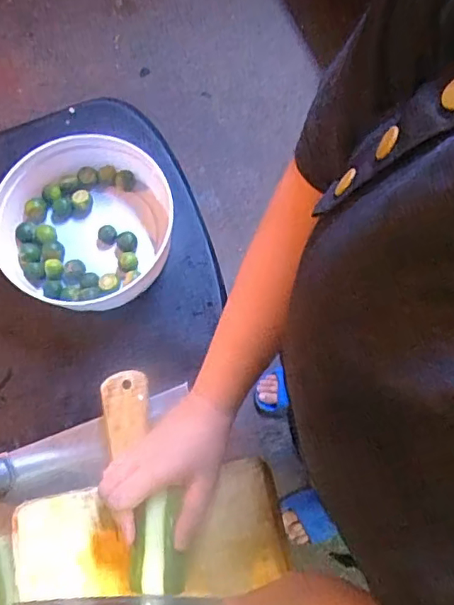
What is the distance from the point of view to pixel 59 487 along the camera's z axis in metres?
0.531

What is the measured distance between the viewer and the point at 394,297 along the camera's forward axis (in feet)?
0.750

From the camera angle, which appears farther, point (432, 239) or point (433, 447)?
point (433, 447)

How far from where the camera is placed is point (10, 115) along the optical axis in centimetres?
164.6

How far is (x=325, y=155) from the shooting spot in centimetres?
37.3

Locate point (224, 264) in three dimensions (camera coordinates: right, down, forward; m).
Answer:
(-0.006, -0.101, 1.403)

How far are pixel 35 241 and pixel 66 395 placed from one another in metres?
0.196

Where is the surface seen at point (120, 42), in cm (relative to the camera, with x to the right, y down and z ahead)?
(-34.6, -83.9, 167.8)

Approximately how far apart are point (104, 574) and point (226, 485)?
0.431 feet

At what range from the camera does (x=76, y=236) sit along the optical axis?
2.223 feet

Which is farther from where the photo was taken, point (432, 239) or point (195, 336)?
point (195, 336)

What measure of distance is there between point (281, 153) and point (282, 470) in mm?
924

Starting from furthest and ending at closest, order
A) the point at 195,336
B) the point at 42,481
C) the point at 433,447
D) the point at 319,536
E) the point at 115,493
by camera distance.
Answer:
1. the point at 319,536
2. the point at 195,336
3. the point at 42,481
4. the point at 115,493
5. the point at 433,447

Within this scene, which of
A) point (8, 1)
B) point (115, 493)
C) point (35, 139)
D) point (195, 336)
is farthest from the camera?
point (8, 1)

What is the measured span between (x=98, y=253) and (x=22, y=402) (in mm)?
200

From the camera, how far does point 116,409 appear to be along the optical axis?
521 mm

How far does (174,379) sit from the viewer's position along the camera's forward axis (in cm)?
61.4

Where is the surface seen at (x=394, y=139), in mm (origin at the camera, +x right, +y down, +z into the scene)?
(75, -73, 238)

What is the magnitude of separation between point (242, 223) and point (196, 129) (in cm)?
36.4

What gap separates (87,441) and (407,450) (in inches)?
14.92

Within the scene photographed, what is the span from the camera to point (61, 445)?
1.764ft

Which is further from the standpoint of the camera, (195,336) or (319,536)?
(319,536)

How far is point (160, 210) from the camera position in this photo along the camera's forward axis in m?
0.671
